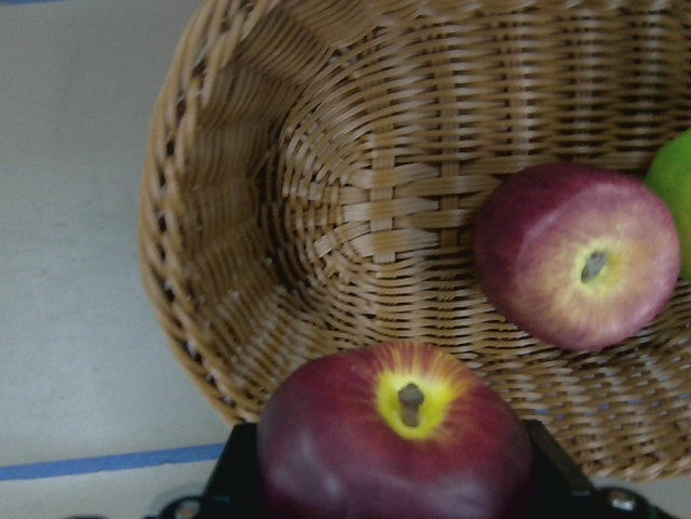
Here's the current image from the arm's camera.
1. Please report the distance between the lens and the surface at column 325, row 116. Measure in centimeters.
23.5 cm
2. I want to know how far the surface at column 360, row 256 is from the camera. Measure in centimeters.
25.2 cm
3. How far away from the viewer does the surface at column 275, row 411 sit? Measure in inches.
5.1 in
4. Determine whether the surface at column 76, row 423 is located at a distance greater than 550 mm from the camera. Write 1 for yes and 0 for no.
0
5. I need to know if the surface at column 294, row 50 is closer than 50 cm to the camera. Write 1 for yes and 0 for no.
1
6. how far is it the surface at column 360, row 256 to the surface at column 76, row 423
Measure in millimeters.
178 mm
